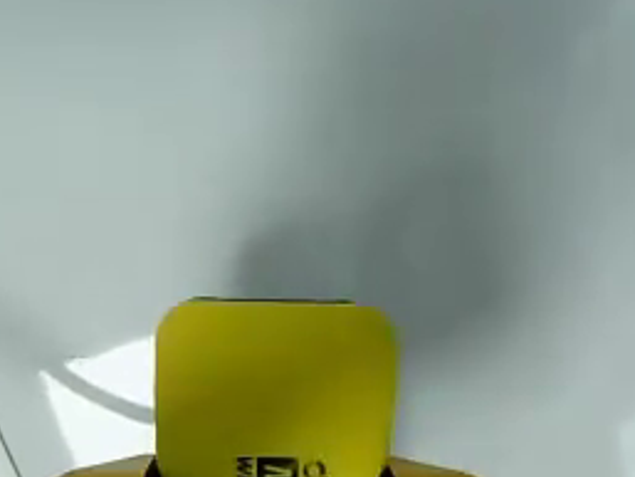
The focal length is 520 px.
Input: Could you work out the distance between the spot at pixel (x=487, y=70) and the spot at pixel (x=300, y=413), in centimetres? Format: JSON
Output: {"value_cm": 14.4}
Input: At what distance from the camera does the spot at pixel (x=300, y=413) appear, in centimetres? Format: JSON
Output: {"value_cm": 9.8}
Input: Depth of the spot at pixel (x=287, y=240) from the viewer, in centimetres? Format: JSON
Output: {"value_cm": 17.0}
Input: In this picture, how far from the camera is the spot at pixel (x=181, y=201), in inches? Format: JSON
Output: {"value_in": 6.5}
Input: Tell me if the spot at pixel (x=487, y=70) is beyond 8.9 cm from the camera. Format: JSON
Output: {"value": true}
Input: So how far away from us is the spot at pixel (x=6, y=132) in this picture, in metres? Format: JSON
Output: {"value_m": 0.158}
